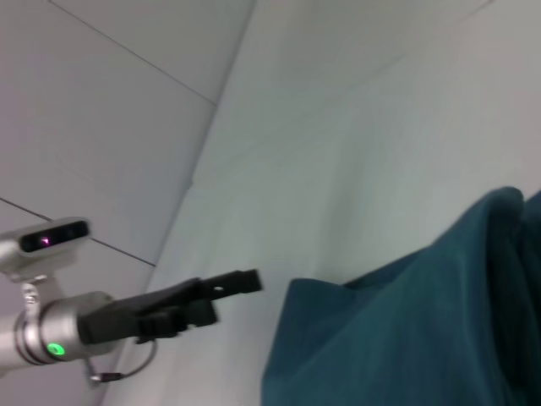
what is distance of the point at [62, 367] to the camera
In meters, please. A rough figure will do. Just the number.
0.89

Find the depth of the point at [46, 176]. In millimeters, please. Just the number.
918

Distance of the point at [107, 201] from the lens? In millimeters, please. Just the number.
972

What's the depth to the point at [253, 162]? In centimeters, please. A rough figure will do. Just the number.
79

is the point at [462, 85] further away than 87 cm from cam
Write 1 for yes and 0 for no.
0

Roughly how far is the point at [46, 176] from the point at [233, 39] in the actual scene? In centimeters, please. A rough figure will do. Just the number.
52

